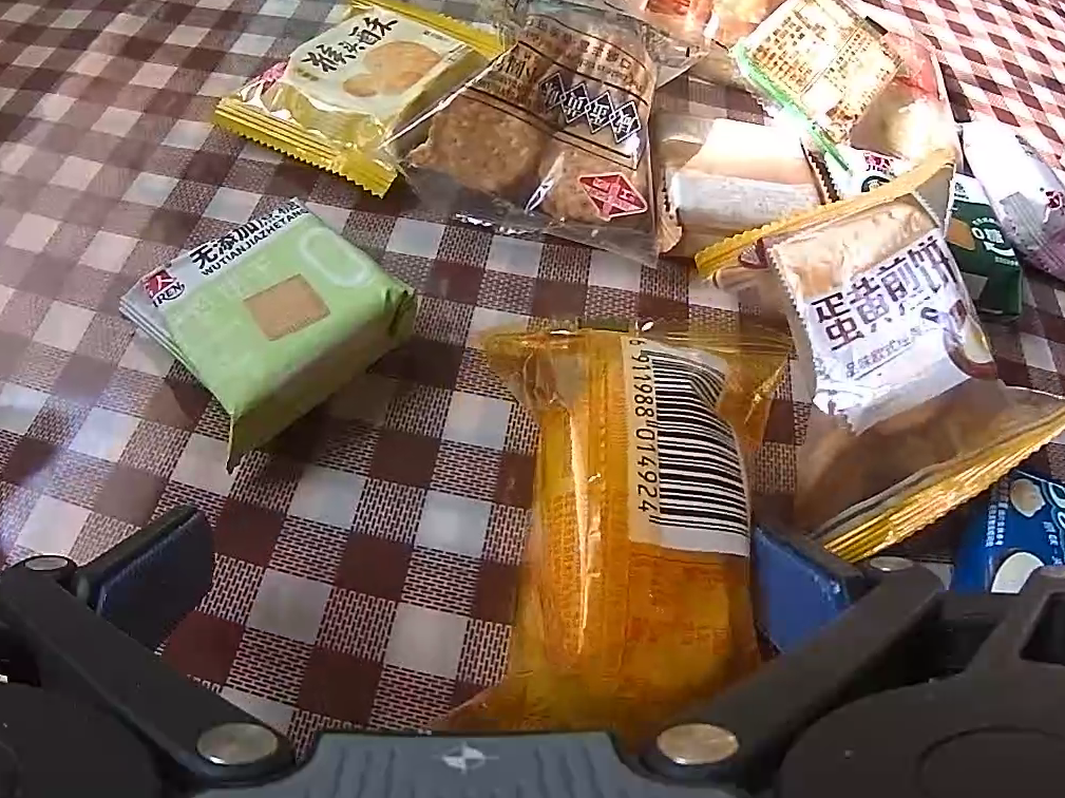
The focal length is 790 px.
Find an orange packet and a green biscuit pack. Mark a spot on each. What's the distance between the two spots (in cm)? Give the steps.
Orange packet: pixel (639, 501), depth: about 12.0 cm
Green biscuit pack: pixel (269, 317), depth: about 16.3 cm
Offset across the image: about 7.6 cm
Depth offset = 16.3 - 12.0 = 4.3 cm
Distance = sqrt(offset across the image^2 + depth offset^2) = sqrt(7.6^2 + 4.3^2) = 8.7 cm
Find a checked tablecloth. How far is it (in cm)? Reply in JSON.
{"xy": [21, 164], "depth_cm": 23.1}
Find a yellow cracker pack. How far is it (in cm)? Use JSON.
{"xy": [359, 79], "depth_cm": 21.5}
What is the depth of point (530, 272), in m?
0.20
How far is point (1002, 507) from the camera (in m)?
0.13
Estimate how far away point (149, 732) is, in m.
0.06
